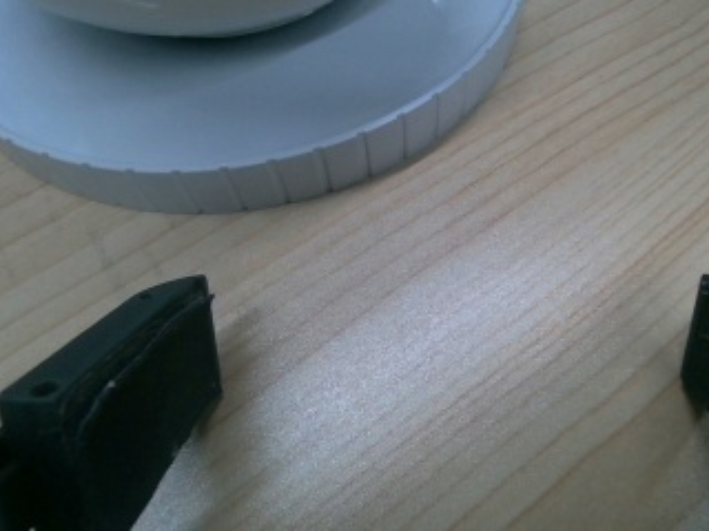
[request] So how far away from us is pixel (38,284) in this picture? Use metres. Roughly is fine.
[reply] 0.12 metres.
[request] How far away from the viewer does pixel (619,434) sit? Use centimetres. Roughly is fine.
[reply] 9 centimetres.
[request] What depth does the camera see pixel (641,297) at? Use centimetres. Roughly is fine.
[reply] 10 centimetres.
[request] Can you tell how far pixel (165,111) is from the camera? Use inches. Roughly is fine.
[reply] 5 inches.
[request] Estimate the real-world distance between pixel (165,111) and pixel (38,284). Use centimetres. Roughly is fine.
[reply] 5 centimetres.
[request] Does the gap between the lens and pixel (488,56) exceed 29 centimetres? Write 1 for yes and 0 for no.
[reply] 0
